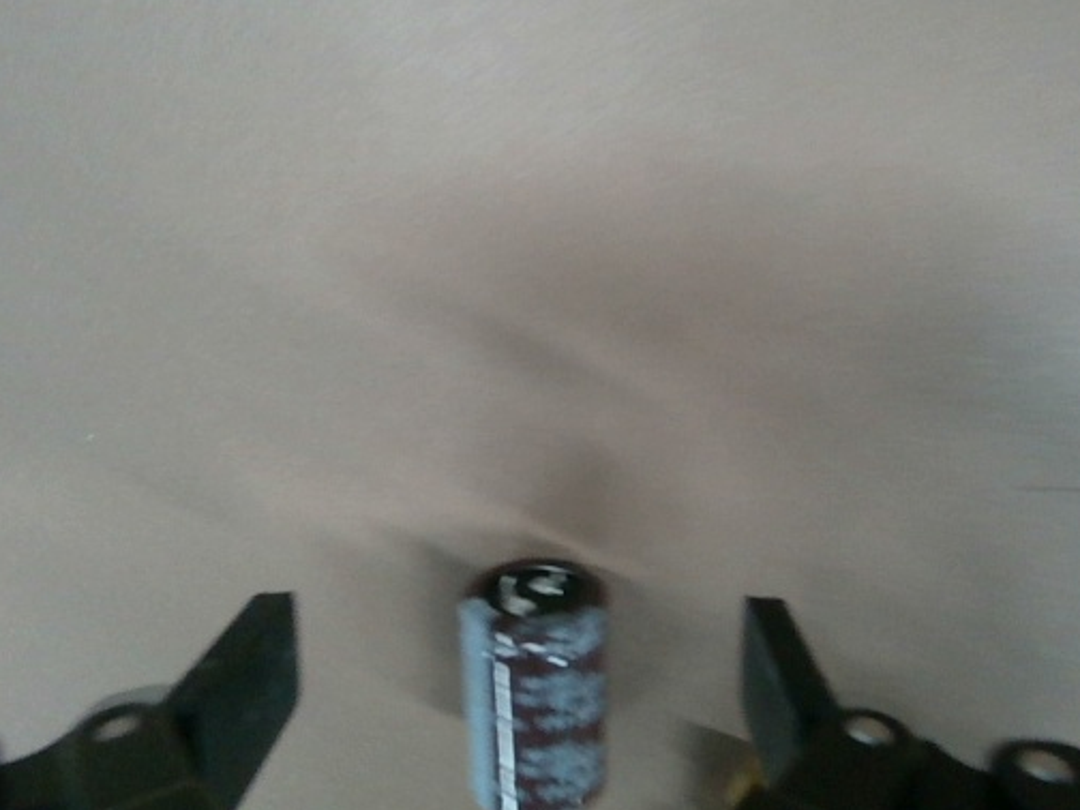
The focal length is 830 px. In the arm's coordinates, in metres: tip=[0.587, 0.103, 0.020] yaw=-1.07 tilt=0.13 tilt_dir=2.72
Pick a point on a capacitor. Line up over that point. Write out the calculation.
Capacitor: pixel (532, 616)
Spot straight below the gripper: (518, 647)
Gap right in the picture ≈ 0.002 m
Gap up in the picture ≈ 0.005 m
Picture right, in the arm's axes = (cos(yaw), sin(yaw)) = (cos(-1.07), sin(-1.07)) = (0.480, -0.877)
Picture up, in the arm's axes = (-sin(yaw), cos(yaw)) = (0.877, 0.480)
Move = gap right × picture right + gap up × picture up = 0.002 × (0.480, -0.877) + 0.005 × (0.877, 0.480) = (0.005, 0.001) m
New position = tip + move = (0.587, 0.103) + (0.005, 0.001) = (0.592, 0.104) m
Length of the move = √(0.005² + 0.001²) = 0.005 m
Lined up already (within 0.02 m)? 0.005 < 0.02, so yes
